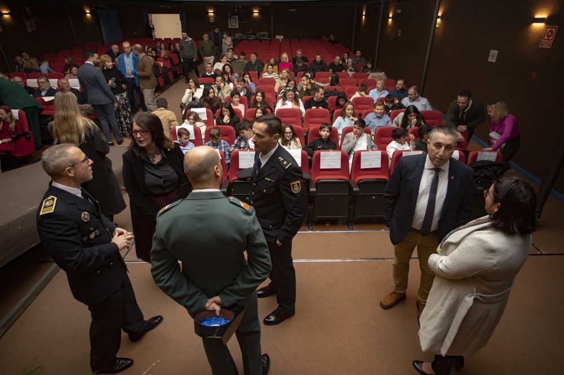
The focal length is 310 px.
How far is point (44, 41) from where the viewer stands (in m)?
12.2

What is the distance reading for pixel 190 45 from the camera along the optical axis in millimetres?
10148

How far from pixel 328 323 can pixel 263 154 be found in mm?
1523

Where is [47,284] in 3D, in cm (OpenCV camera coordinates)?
(-230, 95, 306)

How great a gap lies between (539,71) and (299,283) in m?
5.43

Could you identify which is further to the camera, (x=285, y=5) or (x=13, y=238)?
(x=285, y=5)

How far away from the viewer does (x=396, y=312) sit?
2.72m

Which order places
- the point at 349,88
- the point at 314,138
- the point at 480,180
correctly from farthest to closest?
the point at 349,88, the point at 314,138, the point at 480,180

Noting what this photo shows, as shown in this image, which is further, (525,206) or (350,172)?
(350,172)

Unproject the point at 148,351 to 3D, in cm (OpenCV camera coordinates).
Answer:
(-101, 124, 237)

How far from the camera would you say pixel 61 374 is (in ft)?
7.29

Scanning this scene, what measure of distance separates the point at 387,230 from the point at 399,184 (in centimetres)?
169

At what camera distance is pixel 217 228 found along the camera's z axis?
1347 mm

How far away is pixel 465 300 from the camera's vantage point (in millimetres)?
1708

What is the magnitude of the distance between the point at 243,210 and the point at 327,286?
190 centimetres

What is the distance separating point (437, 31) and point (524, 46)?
12.4ft

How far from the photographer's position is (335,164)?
4055 mm

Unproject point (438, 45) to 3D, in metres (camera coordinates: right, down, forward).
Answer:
(4.37, -3.96, 8.77)

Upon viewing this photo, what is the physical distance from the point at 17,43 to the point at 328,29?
13928 millimetres

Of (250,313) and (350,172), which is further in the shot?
(350,172)

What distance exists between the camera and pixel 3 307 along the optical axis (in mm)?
2803

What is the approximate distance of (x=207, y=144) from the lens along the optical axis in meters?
4.47

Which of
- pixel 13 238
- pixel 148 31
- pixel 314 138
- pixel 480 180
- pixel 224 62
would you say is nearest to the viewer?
pixel 13 238
